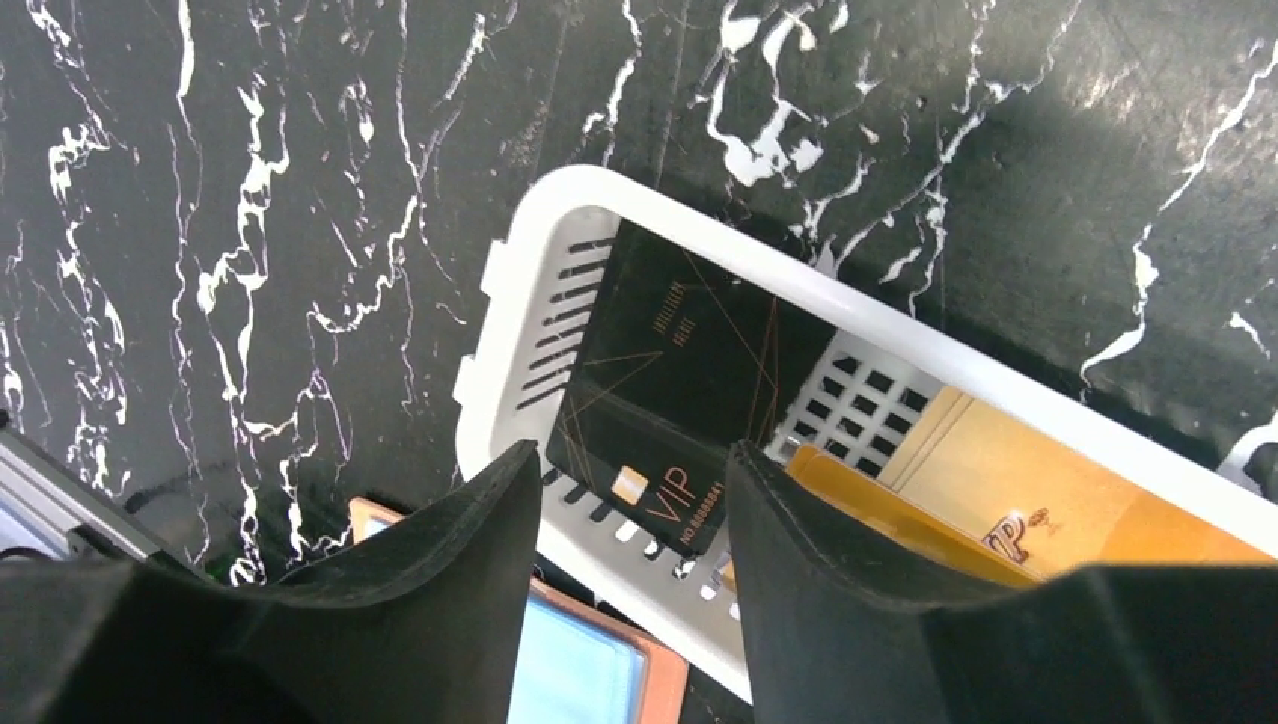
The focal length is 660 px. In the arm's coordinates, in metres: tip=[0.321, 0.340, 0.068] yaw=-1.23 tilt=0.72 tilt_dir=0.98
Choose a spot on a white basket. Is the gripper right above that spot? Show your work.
White basket: pixel (543, 272)
Where the gripper would land: (686, 406)
Error right in the picture ≈ -0.032 m
Error up in the picture ≈ 0.037 m
Picture right, in the arm's axes = (cos(yaw), sin(yaw)) = (cos(-1.23), sin(-1.23)) = (0.334, -0.942)
Picture up, in the arm's axes = (-sin(yaw), cos(yaw)) = (0.942, 0.334)
Move = error right × picture right + error up × picture up = -0.032 × (0.334, -0.942) + 0.037 × (0.942, 0.334) = (0.024, 0.043) m
Target = tip + move = (0.321, 0.340) + (0.024, 0.043) = (0.345, 0.383) m
Distance to move = √(0.024² + 0.043²) = 0.049 m
Lined up (within 0.02 m)? 0.049 ≥ 0.02, so no
